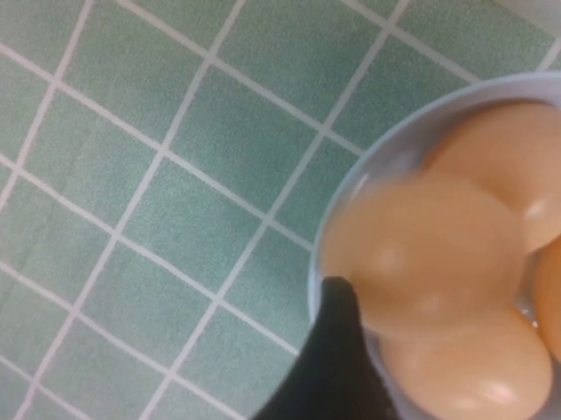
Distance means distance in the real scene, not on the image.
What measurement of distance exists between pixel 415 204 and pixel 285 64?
0.078m

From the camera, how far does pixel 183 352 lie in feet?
0.709

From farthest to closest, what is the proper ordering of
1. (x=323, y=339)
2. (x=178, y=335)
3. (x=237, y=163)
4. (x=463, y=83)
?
(x=178, y=335) > (x=237, y=163) > (x=463, y=83) > (x=323, y=339)

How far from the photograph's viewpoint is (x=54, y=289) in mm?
220

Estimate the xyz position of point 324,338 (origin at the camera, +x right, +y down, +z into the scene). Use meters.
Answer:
(0.008, 0.020, 0.087)

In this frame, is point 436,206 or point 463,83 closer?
point 436,206

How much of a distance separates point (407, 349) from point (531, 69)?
0.319 feet

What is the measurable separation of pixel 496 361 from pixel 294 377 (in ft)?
0.330

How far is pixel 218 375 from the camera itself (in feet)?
0.707

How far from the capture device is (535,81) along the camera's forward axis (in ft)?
0.458

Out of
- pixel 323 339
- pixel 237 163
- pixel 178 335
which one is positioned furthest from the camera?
pixel 178 335

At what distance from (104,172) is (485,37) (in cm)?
14.3

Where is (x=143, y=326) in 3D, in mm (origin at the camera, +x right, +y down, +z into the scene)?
(-53, 45, 217)

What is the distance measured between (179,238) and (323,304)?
11.5 cm

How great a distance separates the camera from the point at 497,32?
0.555 feet

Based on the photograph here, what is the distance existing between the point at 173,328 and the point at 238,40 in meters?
0.115

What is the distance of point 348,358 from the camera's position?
8.0cm

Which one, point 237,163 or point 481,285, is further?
point 237,163

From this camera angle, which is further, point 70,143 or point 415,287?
point 70,143

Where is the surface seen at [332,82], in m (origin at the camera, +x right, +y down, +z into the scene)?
(0.020, -0.046, 0.182)

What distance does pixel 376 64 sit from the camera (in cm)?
17.8

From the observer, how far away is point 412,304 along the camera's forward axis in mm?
126

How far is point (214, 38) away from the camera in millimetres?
186
